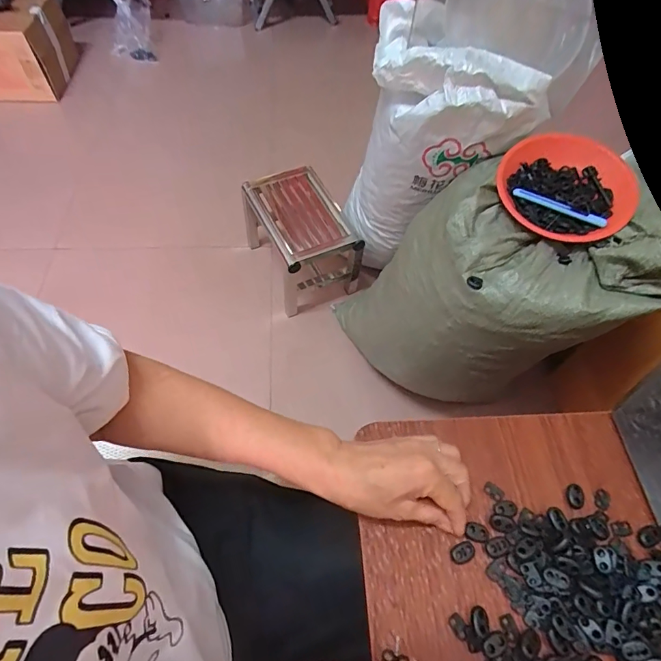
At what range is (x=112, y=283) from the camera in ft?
4.356

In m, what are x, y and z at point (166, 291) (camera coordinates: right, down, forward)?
(-0.529, -0.127, 1.390)

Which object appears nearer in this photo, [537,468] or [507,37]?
[537,468]

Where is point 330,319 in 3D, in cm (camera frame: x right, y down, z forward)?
(0.1, -2.9, 112.3)

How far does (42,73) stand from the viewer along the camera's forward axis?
1526 millimetres

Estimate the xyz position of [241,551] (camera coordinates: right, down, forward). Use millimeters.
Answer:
(-86, 214, 416)

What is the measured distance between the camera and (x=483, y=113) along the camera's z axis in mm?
654

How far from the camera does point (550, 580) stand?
35.6cm

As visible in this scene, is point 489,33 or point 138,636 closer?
point 138,636

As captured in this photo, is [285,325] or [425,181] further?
[285,325]

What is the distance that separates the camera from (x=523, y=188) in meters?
0.656

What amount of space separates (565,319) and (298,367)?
2.117 ft

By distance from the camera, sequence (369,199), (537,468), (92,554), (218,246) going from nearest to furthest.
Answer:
1. (92,554)
2. (537,468)
3. (369,199)
4. (218,246)

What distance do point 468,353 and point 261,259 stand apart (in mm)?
769

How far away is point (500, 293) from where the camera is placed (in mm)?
612

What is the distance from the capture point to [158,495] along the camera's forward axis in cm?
42.3

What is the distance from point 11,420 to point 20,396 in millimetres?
13

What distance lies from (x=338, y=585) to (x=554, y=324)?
0.434m

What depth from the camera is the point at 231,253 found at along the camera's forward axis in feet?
4.263

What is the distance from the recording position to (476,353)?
27.78 inches

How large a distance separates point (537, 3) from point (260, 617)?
105.2 cm

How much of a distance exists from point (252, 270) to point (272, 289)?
86 millimetres

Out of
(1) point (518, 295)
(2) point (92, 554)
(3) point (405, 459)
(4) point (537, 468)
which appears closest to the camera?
(2) point (92, 554)
